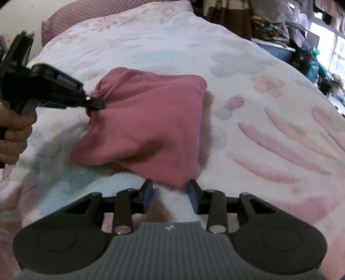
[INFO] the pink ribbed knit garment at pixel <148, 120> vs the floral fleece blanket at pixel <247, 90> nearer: the pink ribbed knit garment
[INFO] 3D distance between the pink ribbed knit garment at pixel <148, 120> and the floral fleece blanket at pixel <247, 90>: 210mm
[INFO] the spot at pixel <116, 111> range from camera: 218mm
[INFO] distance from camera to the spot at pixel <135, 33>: 749mm
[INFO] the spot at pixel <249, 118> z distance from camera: 234mm
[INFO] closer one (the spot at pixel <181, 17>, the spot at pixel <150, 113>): the spot at pixel <150, 113>
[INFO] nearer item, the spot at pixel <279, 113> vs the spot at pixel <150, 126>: the spot at pixel <150, 126>
